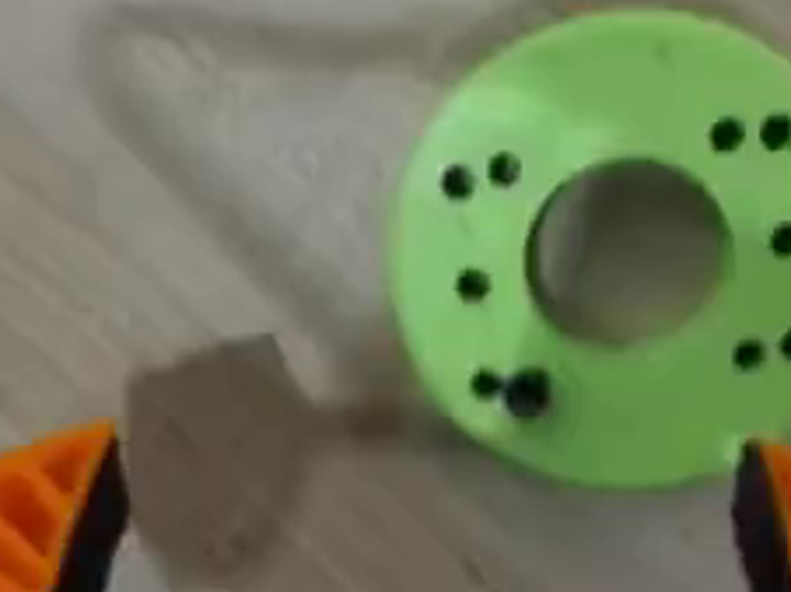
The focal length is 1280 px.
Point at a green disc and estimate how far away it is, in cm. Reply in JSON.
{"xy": [621, 85], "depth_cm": 22.9}
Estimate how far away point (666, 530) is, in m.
0.27
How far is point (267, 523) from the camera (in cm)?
27.6
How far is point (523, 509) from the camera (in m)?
0.27
